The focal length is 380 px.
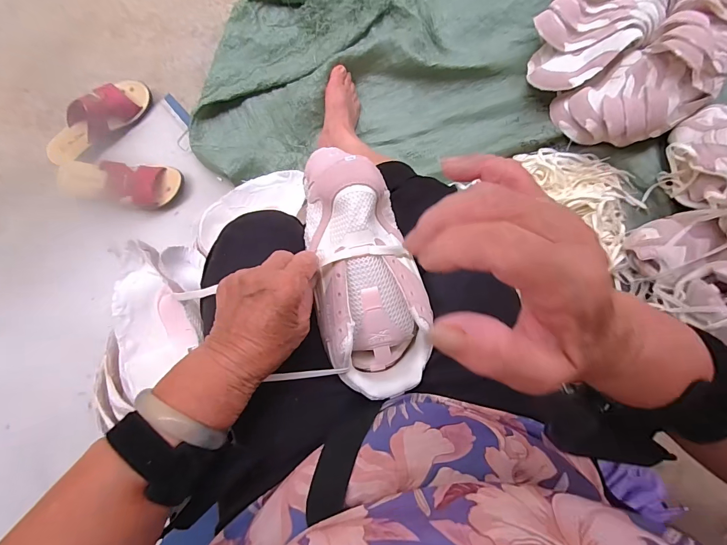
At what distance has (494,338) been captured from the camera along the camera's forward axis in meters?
0.151

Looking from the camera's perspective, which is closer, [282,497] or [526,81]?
[282,497]

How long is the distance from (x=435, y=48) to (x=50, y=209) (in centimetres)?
84.0

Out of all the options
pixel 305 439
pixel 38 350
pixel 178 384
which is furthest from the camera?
pixel 38 350

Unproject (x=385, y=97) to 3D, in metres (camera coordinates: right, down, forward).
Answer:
(0.046, -0.366, 0.790)

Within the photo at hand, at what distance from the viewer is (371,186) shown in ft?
1.089

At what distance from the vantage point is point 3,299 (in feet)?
2.450

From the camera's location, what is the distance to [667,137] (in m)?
0.758

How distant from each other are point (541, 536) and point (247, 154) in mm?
722

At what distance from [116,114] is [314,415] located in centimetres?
73.1

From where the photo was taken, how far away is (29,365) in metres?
0.744

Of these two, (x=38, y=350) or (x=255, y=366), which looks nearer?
(x=255, y=366)

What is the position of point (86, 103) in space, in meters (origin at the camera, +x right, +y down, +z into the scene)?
(-0.521, -0.319, 0.712)

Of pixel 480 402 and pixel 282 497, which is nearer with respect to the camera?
pixel 282 497

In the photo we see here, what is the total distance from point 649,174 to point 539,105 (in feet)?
0.851

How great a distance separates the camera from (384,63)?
75.2 centimetres

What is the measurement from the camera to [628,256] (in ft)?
2.389

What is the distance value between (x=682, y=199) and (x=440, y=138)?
470mm

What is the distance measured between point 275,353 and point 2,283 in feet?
2.669

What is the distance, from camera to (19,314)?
29.46 inches

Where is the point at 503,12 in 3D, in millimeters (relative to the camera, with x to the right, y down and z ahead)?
(297, -550, 802)

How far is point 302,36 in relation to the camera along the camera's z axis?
787mm

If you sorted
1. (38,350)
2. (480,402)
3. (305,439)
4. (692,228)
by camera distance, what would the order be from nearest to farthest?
1. (305,439)
2. (480,402)
3. (692,228)
4. (38,350)
